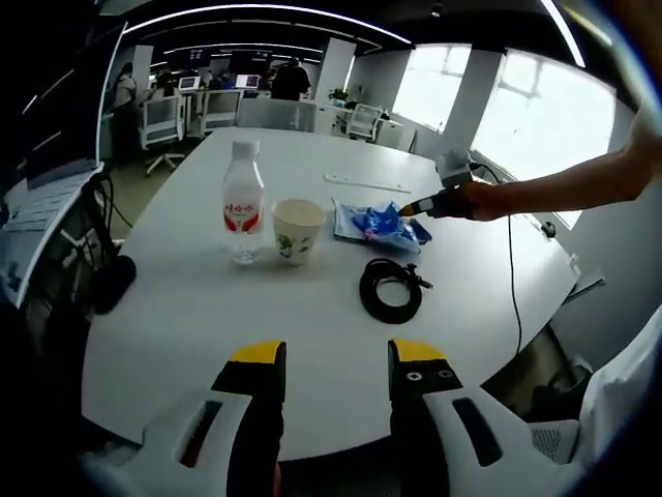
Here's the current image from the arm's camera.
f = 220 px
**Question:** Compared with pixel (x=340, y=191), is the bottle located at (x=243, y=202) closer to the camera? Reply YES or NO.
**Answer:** YES

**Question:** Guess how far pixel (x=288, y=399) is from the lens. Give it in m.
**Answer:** That's 0.180 m.

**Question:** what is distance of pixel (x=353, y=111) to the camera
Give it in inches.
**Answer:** About 112.2 in from the camera.

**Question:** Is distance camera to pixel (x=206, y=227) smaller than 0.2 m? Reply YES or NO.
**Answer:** NO

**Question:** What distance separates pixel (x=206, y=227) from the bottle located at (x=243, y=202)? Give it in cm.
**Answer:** roughly 16.1 cm

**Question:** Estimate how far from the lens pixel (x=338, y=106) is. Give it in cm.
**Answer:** That's 311.3 cm.

